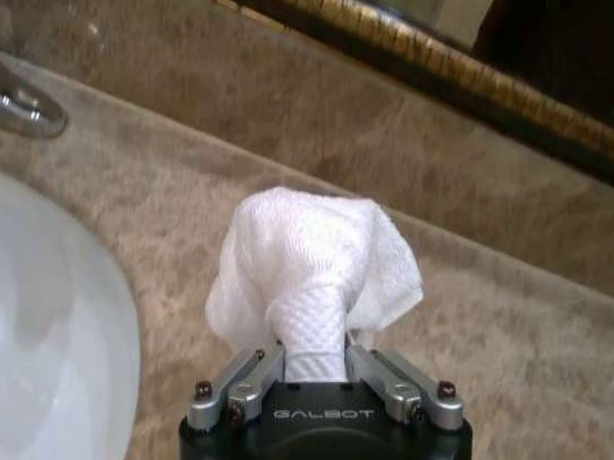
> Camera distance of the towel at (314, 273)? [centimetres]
In camera coordinates, the towel at (314, 273) has a depth of 18.0 cm.
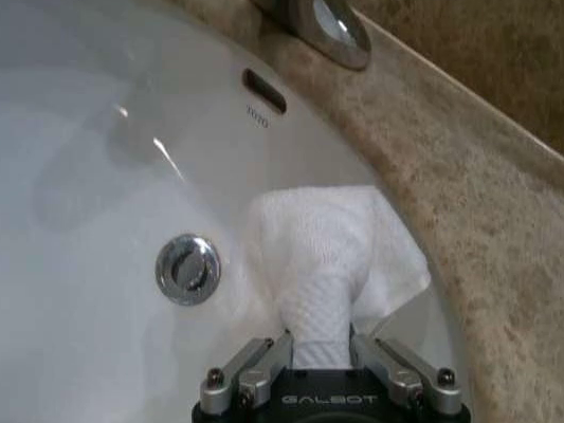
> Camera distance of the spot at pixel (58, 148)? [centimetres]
In camera coordinates, the spot at pixel (58, 148) has a depth of 32.6 cm.
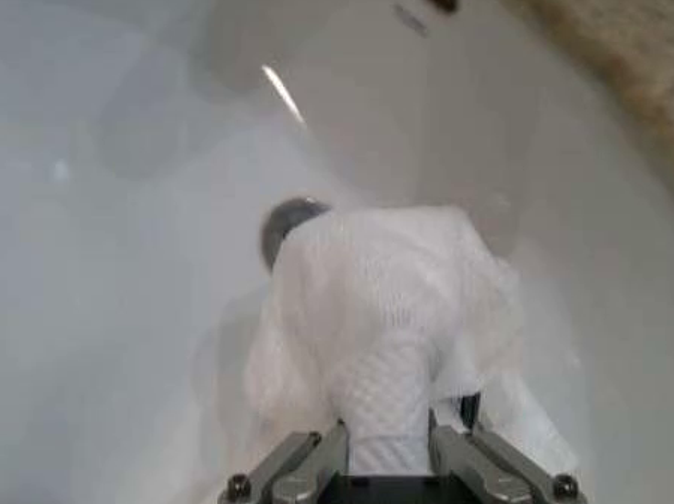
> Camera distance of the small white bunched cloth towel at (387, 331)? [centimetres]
In camera coordinates, the small white bunched cloth towel at (387, 331) has a depth of 17.5 cm.
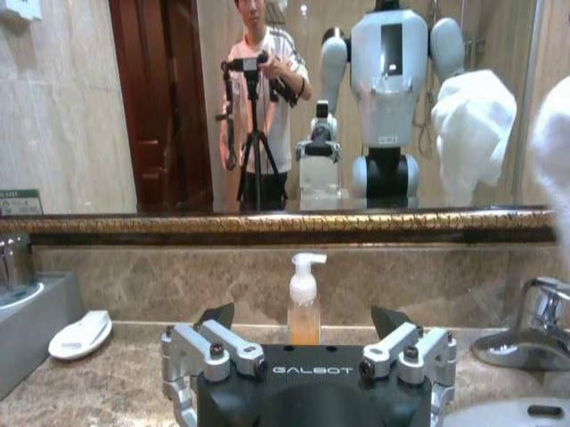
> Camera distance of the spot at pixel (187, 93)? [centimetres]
In camera coordinates, the spot at pixel (187, 93) has a depth of 175.7 cm.
